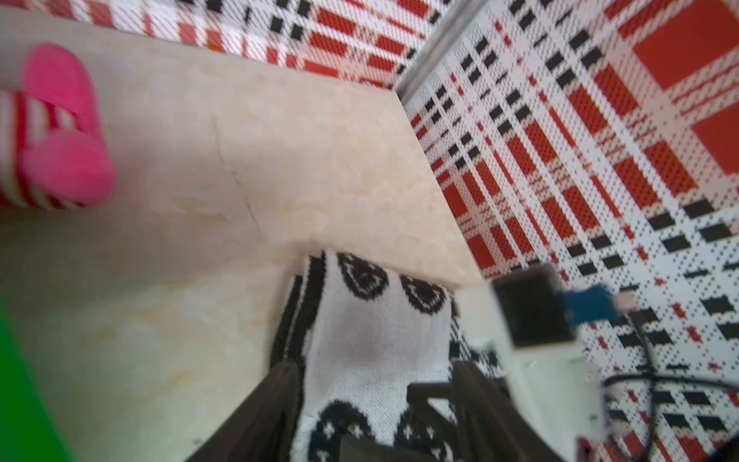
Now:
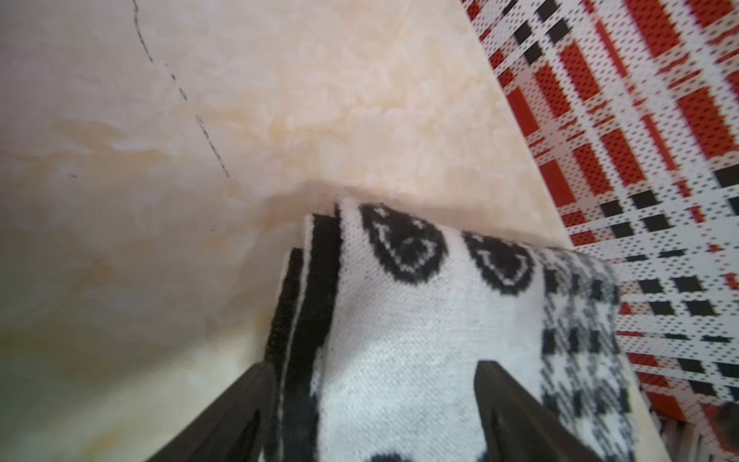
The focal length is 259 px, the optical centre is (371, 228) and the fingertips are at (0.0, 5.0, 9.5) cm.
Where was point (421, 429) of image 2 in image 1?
[365, 389]
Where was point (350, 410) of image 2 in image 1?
[323, 370]
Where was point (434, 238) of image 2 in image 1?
[381, 275]
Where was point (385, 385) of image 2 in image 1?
[345, 359]
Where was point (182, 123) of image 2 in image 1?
[236, 199]
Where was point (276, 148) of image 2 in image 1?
[288, 216]
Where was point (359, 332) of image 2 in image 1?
[331, 323]
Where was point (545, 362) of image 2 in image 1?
[452, 362]
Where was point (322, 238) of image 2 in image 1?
[314, 269]
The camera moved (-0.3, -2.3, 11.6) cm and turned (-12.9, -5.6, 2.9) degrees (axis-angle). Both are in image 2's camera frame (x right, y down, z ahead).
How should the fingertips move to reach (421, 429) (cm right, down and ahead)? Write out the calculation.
Match in image 1: (365, 389)
Lens distortion: small
With the camera's turn undone = (365, 389) rotated by (12.9, 5.6, -2.9) degrees = (396, 317)
Shift in y = 317 - 429 = -112 px
Pixels from centre = 317 - 228 = 89 px
Depth = (focal length × move down - pixels from centre × move ahead) / shift = (259 × (-2.3) - 89 × 11.6) / (-112) = (-595.7 - 1032.4) / (-112) = -1628.1 / (-112) = 14.5 cm
Right of the camera ≈ 2.8 cm
Down from the camera ≈ 10.6 cm
Offset = (right, down, depth) - fingertips = (2.8, 10.6, 14.5) - (0.0, 5.0, 9.5) = (2.8, 5.6, 5.0) cm
Between the fingers? no
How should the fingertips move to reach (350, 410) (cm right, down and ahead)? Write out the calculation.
Match in image 1: (323, 370)
Lens distortion: small
With the camera's turn undone = (323, 370) rotated by (12.9, 5.6, -2.9) degrees = (357, 302)
Shift in y = 302 - 410 = -108 px
Pixels from centre = 302 - 228 = 74 px
Depth = (focal length × move down - pixels from centre × move ahead) / shift = (259 × (-2.3) - 74 × 11.6) / (-108) = (-595.7 - 858.4) / (-108) = -1454.1 / (-108) = 13.5 cm
Right of the camera ≈ -1.1 cm
Down from the camera ≈ 9.0 cm
Offset = (right, down, depth) - fingertips = (-1.1, 9.0, 13.5) - (0.0, 5.0, 9.5) = (-1.1, 4.0, 4.0) cm
Between the fingers? no
